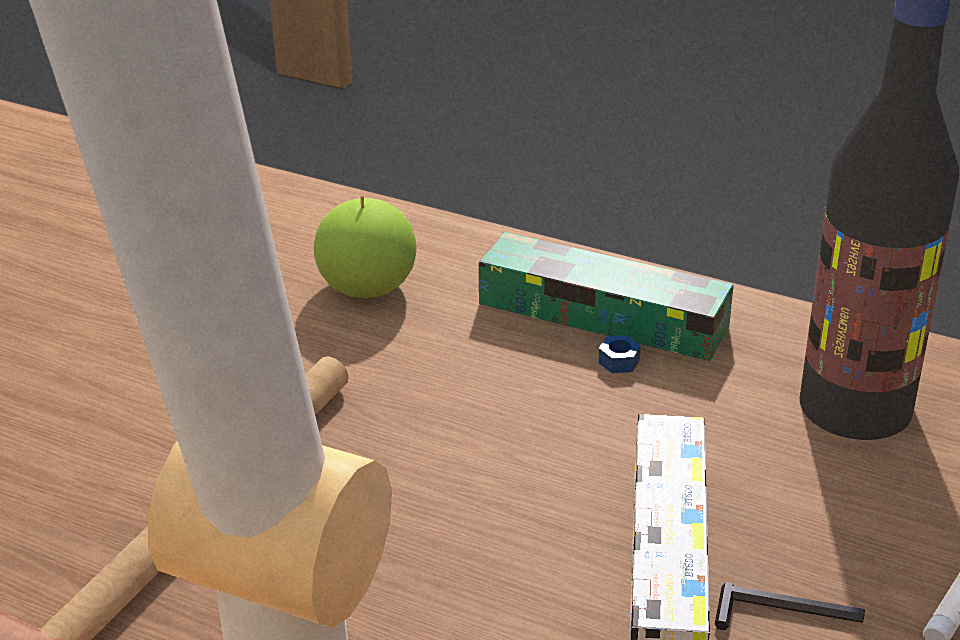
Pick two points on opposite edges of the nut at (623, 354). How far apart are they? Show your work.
True size ~ 2.8 cm
Edges: (599, 354), (639, 354)
Size in the image = 639 - 599 = 40 px
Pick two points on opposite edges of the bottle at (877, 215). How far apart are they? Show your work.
True size ~ 7.5 cm
Edges: (825, 208), (949, 226)
Size in the image = sqrt((949 - 825)**2 + (226 - 208)**2) = 125 px
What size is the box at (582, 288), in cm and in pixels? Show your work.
True size ~ 18.7 cm
Edges: (478, 262), (729, 325)
Size in the image = sqrt((729 - 478)**2 + (325 - 262)**2) = 259 px
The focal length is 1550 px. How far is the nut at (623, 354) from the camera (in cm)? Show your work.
Depth = focal length * true size / size in the image = 1550 * 2.8 / 40 = 108.5 cm
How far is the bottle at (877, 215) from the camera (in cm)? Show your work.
Depth = focal length * true size / size in the image = 1550 * 7.5 / 125 = 93.0 cm
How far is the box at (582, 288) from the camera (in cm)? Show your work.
Depth = focal length * true size / size in the image = 1550 * 18.7 / 259 = 111.9 cm
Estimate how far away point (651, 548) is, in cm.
88.5
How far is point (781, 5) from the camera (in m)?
3.864
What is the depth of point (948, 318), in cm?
275.2
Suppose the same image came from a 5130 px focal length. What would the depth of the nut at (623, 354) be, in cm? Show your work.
Depth = focal length * true size / size in the image = 5130 * 2.8 / 40 = 359.1 cm
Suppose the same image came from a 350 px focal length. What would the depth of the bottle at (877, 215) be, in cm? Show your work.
Depth = focal length * true size / size in the image = 350 * 7.5 / 125 = 21.0 cm
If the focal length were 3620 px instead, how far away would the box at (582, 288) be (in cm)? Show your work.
Depth = focal length * true size / size in the image = 3620 * 18.7 / 259 = 261.4 cm
